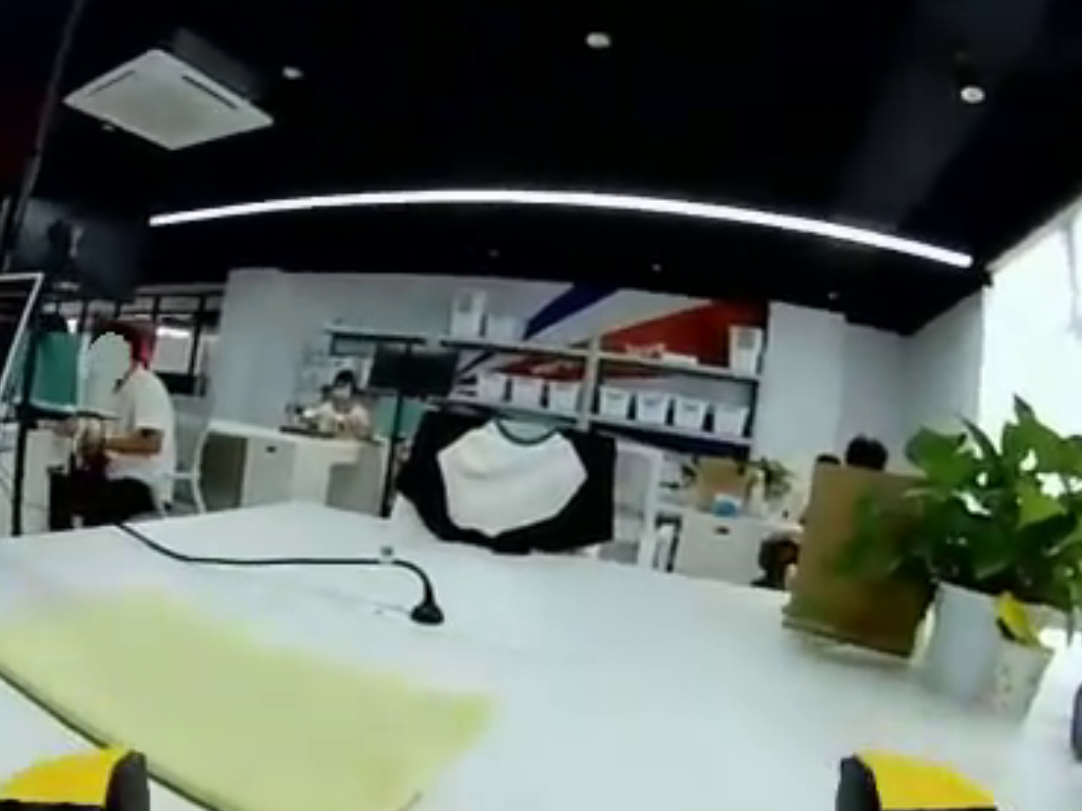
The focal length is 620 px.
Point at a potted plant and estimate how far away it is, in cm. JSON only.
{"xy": [1012, 512], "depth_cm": 50.7}
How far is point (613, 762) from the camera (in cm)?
40.2
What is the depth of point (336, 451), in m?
4.047
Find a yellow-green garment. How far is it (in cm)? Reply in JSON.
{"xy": [307, 747], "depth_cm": 35.6}
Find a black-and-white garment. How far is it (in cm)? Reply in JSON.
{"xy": [495, 486], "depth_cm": 132.4}
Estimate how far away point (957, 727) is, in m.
0.471
